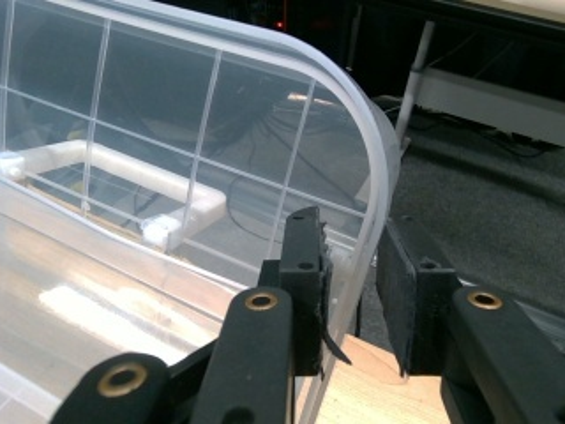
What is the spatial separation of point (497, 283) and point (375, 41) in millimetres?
1137

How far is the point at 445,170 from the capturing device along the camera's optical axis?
1.502 m

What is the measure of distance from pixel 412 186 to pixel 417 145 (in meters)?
0.281

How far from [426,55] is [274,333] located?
4.616 feet

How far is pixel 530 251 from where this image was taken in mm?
1214

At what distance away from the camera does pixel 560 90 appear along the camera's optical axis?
1350mm

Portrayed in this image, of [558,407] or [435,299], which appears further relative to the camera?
[435,299]

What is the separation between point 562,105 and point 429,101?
422 mm

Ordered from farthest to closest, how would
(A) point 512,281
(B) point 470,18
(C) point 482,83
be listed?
(C) point 482,83 → (A) point 512,281 → (B) point 470,18

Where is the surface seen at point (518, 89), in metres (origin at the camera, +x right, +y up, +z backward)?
(0.817, 0.426, -1.255)

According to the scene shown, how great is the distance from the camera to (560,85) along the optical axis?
1355 millimetres

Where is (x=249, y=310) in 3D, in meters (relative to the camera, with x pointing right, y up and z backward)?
(-0.006, -0.017, -0.069)

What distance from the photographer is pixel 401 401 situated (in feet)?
0.930

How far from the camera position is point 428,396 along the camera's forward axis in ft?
0.937

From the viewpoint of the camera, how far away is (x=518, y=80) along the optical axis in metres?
1.392

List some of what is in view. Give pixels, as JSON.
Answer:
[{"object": "clear ribbed plastic organizer lid", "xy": [209, 133]}]

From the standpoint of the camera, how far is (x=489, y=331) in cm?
5.9

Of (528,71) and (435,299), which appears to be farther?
(528,71)
